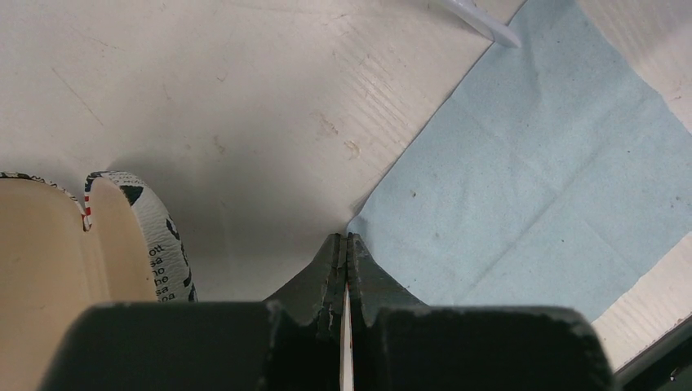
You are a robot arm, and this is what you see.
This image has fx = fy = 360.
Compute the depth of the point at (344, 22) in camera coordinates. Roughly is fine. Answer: 127 mm
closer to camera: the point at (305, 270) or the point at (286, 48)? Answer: The point at (305, 270)
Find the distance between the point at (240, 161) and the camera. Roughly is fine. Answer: 138 mm
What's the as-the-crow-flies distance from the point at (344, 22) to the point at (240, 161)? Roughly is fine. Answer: 65 mm
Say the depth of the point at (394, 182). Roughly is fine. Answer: 147 mm
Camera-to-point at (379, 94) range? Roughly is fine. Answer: 136 mm
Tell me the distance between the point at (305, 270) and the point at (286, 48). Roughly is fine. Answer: 81 mm
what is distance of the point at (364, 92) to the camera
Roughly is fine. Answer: 135 mm
